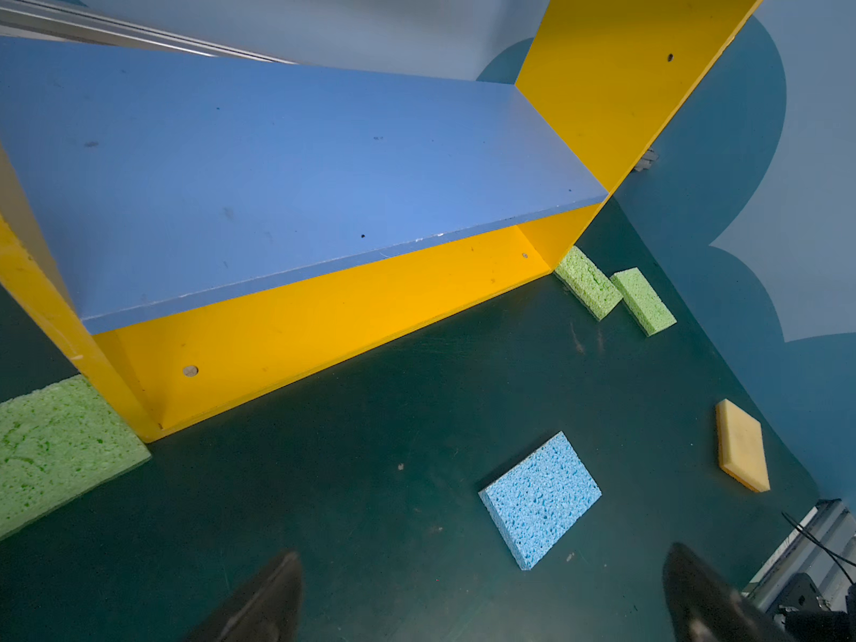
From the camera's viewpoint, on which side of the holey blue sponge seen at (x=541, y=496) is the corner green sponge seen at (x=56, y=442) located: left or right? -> left
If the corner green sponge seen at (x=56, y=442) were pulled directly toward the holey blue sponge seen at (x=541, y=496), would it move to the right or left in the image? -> right
